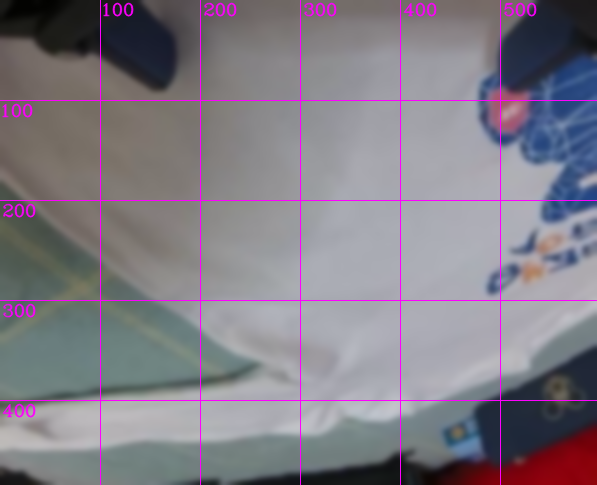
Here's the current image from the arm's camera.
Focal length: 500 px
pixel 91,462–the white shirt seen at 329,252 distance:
41.4 cm
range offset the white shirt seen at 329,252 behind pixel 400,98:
5.8 cm
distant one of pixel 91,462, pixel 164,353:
Pixel 91,462
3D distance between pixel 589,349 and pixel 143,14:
52.6 cm
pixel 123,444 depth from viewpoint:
43.0 cm
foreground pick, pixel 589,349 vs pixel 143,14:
Pixel 143,14
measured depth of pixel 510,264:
26.6 cm
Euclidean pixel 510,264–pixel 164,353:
20.9 cm
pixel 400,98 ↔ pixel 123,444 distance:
41.1 cm
